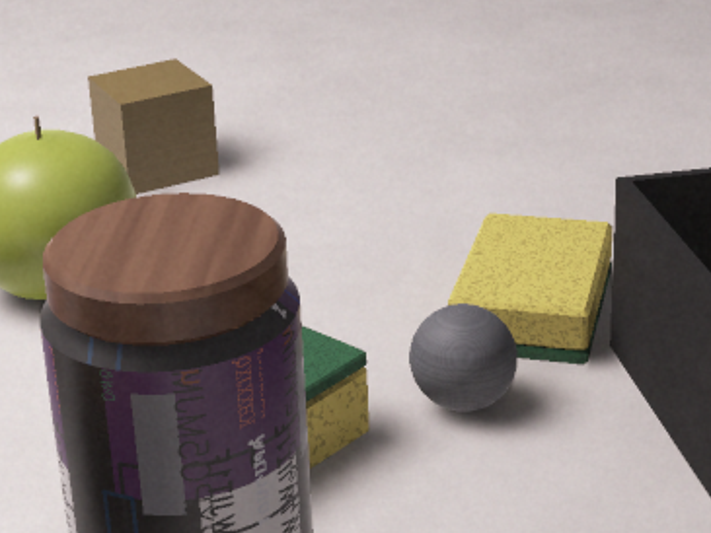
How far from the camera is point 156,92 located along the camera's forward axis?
782 millimetres

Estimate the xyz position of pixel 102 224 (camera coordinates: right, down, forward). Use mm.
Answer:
(-69, -11, 421)

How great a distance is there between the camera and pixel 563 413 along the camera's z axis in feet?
1.948

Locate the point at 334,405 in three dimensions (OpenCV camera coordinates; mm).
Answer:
(-8, 50, 562)

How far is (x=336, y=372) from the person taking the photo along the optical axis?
0.558 m

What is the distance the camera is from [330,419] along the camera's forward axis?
0.562 meters

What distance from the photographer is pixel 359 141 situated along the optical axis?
33.32 inches

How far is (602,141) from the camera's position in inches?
32.81

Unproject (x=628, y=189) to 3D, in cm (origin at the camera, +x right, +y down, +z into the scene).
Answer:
(10.3, -2.9, 59.4)

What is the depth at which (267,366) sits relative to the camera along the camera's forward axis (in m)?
0.403

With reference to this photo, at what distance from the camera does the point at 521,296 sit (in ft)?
2.057

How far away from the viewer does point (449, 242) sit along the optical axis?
28.72 inches
